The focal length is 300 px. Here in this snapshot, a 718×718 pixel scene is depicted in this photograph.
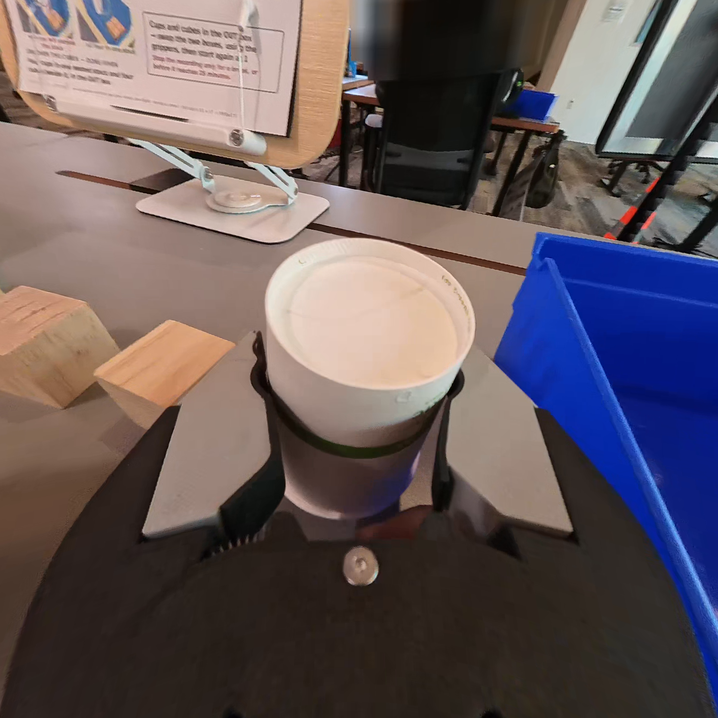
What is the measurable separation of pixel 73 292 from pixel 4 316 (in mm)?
116

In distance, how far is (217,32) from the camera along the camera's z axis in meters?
0.244

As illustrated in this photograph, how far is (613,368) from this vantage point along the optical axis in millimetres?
240

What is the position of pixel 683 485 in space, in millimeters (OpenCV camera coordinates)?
(204, 80, 189)

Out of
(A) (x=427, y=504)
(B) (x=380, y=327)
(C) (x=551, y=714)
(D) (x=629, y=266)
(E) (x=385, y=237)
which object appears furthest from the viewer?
(E) (x=385, y=237)

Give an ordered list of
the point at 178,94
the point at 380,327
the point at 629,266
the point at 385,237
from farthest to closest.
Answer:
1. the point at 385,237
2. the point at 178,94
3. the point at 629,266
4. the point at 380,327

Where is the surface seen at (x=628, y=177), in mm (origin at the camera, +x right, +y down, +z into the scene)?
(3338, -2252, 3737)

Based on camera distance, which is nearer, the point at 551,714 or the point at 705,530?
the point at 551,714

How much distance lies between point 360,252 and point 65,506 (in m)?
0.197

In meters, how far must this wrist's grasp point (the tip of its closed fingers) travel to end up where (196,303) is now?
0.198

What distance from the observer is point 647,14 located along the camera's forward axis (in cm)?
398.5

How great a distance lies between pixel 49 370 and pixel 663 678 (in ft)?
0.881

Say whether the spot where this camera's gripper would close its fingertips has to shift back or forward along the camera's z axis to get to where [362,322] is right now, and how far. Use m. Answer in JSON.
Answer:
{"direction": "back", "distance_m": 0.064}

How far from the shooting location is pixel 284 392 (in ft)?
0.299

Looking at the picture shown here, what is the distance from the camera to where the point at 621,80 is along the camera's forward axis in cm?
438.0

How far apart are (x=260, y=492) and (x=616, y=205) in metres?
4.185

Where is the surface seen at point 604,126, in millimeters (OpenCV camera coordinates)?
(394, -373, 484)

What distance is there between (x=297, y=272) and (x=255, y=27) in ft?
0.915

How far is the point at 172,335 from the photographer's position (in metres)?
0.178

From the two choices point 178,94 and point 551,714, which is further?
point 178,94

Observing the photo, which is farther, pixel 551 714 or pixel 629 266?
pixel 629 266

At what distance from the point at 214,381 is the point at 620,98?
69.5 cm

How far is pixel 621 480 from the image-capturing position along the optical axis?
90mm

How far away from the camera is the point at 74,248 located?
323 millimetres

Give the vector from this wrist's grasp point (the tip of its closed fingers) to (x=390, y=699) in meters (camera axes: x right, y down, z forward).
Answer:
(0.004, 0.057, -0.115)

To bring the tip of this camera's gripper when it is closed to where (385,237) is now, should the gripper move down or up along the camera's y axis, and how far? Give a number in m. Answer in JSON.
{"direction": "up", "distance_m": 0.147}

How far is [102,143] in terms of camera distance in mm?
588
